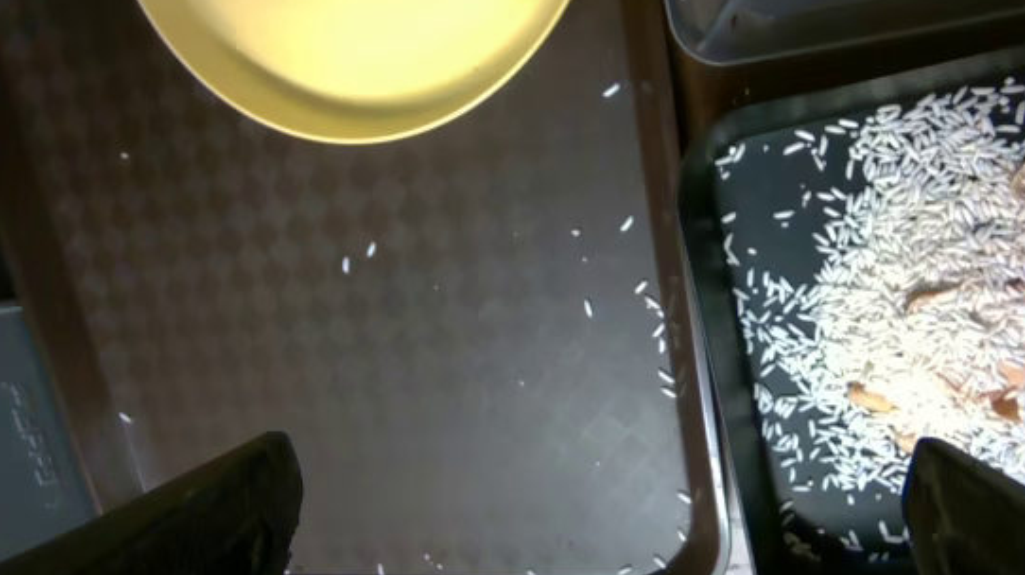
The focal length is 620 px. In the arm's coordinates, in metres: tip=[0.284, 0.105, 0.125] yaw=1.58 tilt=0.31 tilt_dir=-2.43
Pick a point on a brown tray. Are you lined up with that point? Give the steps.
Brown tray: at (505, 454)
Going straight down, the gripper lands at: (670, 292)
Error right in the image ≈ -0.066 m
Error up in the image ≈ -0.073 m
Image right, in the arm's axes = (cos(yaw), sin(yaw)) = (cos(1.58), sin(1.58)) = (-0.009, 1.000)
Image up, in the arm's axes = (-sin(yaw), cos(yaw)) = (-1.000, -0.009)
Move = error right × image right + error up × image up = -0.066 × (-0.009, 1.000) + (-0.073) × (-1.000, -0.009) = (0.074, -0.065) m
New position = tip + move = (0.284, 0.105) + (0.074, -0.065) = (0.358, 0.040) m
Distance to move = √(0.074² + (-0.065)²) = 0.098 m
Lined up (within 0.02 m)? 0.098 ≥ 0.02, so no
